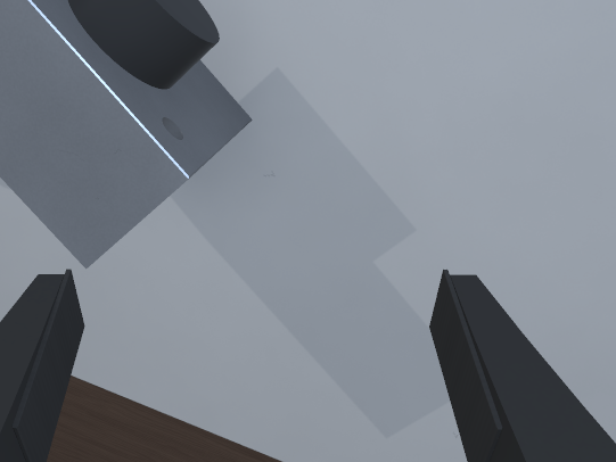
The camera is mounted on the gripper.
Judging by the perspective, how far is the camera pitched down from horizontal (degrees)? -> 69 deg
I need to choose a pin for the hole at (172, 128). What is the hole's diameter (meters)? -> 0.01 m
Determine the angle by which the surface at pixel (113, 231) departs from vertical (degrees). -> 90 deg
